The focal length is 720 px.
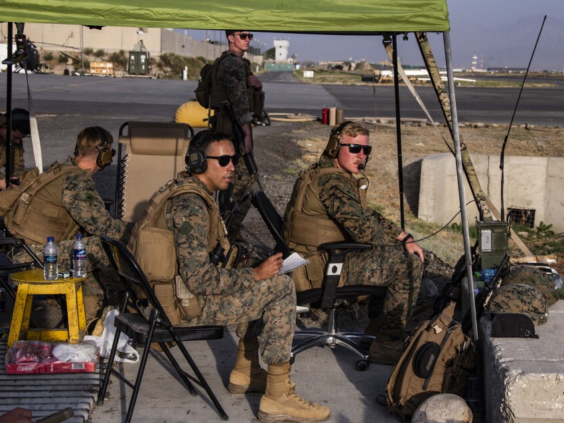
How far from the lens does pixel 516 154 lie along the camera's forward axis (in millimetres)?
15546

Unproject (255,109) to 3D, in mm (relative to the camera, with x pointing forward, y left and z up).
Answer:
(7024, 256, 996)

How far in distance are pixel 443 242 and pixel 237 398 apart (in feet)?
23.5

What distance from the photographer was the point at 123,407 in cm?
415

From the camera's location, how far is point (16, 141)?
7139 millimetres

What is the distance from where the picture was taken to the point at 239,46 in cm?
669

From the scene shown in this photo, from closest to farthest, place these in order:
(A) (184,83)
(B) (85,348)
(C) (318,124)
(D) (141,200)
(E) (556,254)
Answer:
(B) (85,348) → (D) (141,200) → (E) (556,254) → (C) (318,124) → (A) (184,83)

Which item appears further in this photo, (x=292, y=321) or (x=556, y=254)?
(x=556, y=254)

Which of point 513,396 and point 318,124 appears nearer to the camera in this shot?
point 513,396

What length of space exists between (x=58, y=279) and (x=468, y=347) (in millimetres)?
2545

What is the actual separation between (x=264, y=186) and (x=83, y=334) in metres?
6.50

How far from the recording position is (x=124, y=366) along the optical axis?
4766 mm

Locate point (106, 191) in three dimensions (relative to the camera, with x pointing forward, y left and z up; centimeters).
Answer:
(984, 241, 27)

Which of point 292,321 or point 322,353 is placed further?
point 322,353

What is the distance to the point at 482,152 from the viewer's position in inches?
631

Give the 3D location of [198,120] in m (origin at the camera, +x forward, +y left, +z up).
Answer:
(16.92, 1.96, 2.15)

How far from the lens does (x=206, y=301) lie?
401 centimetres

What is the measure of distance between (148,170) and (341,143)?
2.61 m

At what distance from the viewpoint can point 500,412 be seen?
362 cm

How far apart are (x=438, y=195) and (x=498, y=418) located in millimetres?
9145

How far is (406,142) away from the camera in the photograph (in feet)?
56.5

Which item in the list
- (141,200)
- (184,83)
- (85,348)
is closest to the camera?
(85,348)

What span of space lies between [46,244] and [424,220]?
8772 mm
